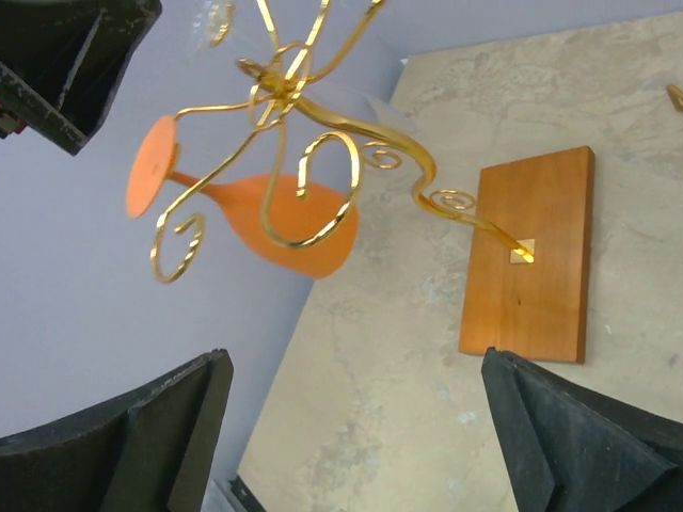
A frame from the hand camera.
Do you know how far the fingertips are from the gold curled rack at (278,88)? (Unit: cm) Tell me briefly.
18.8 centimetres.
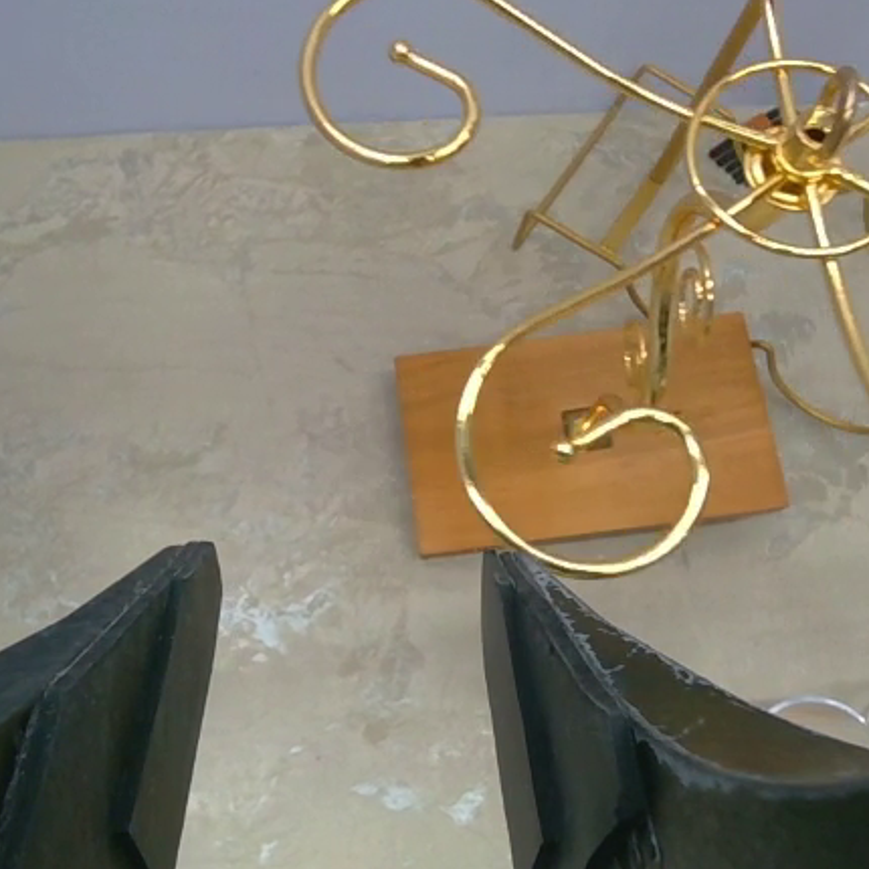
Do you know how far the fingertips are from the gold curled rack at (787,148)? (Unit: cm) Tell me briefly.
16.9 centimetres.
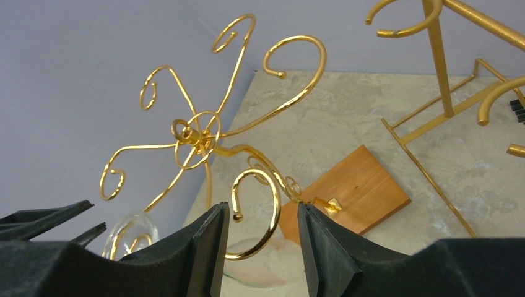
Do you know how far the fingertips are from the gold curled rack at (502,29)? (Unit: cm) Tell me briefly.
13.7 centimetres.
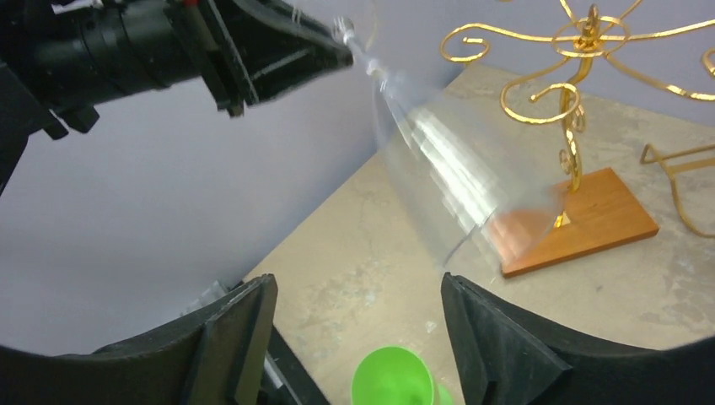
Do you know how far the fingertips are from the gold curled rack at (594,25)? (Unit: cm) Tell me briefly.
30.9 centimetres.
